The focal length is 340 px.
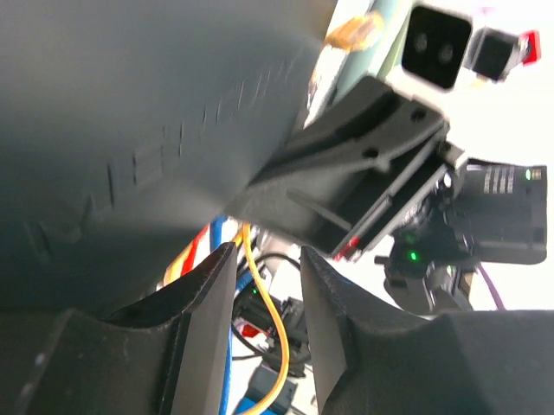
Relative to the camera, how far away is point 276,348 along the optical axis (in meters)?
0.554

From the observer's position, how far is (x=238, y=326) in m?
0.582

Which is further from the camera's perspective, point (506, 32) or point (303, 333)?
point (303, 333)

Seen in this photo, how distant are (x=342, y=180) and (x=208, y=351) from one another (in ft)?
0.415

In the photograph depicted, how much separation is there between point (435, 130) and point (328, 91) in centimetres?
19.4

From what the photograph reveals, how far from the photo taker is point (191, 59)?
0.061 m

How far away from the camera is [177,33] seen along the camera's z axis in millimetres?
54

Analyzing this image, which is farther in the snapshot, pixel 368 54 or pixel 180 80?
pixel 368 54

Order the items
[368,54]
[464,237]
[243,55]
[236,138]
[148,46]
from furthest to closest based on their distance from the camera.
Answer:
[368,54] → [464,237] → [236,138] → [243,55] → [148,46]

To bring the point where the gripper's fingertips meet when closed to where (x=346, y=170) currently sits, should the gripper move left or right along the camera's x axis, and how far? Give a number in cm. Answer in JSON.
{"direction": "right", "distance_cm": 4.0}

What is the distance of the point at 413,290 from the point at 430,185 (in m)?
0.123

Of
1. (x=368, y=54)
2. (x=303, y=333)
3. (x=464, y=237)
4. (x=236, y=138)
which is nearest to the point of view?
(x=236, y=138)

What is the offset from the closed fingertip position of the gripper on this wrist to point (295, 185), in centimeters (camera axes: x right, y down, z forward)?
(1.4, -3.1, 2.0)

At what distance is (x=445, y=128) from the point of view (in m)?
0.175

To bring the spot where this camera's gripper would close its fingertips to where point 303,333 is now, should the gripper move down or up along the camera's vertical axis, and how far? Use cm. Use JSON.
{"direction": "down", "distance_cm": 17.9}

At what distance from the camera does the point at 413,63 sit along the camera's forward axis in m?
0.208

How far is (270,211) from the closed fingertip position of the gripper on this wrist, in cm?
2.9

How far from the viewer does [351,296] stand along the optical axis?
0.284ft

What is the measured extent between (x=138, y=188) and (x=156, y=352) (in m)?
0.032

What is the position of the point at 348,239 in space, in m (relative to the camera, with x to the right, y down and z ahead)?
(0.045, 0.017, 0.194)

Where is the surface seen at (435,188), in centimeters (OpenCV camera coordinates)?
(12.1, -1.6, 24.7)

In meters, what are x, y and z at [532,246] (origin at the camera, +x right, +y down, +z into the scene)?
(0.171, 0.024, 0.219)

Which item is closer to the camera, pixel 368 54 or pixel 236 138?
pixel 236 138

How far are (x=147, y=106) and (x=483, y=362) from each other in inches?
2.22

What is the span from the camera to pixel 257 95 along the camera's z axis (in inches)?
4.03

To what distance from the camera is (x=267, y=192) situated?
16.3cm

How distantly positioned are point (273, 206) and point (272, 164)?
0.069ft
